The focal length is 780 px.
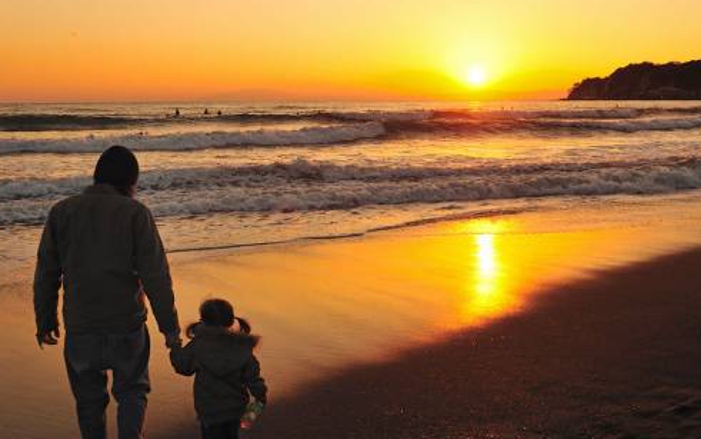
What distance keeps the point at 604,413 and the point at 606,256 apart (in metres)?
5.44

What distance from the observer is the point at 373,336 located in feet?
21.8

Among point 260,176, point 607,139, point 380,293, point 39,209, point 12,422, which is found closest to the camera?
point 12,422

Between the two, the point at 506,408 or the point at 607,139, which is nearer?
the point at 506,408

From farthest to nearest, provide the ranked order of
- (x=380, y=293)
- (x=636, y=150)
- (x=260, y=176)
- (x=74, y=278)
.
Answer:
1. (x=636, y=150)
2. (x=260, y=176)
3. (x=380, y=293)
4. (x=74, y=278)

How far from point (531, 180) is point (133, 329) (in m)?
15.3

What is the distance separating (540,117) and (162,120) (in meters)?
26.7

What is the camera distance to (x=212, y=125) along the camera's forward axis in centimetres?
5150

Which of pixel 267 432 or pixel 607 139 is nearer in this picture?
pixel 267 432

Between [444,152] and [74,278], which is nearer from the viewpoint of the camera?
[74,278]

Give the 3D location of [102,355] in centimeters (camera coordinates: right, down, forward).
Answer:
(-128, 70, 419)

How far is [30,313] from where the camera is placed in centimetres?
777

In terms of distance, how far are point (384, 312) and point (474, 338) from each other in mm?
1199

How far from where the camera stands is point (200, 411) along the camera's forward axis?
4030 mm

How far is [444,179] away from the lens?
63.2 feet

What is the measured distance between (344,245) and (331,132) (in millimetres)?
29160

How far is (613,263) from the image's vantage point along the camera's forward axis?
30.2 ft

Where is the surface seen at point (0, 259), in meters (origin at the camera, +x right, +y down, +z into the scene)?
(-4.65, 0.52, 10.82)

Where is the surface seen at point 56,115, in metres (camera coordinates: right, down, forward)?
(-21.20, -7.59, 57.73)

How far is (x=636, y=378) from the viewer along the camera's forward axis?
203 inches

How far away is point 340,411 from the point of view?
5022 mm

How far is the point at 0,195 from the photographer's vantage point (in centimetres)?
1773

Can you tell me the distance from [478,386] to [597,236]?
21.9 ft
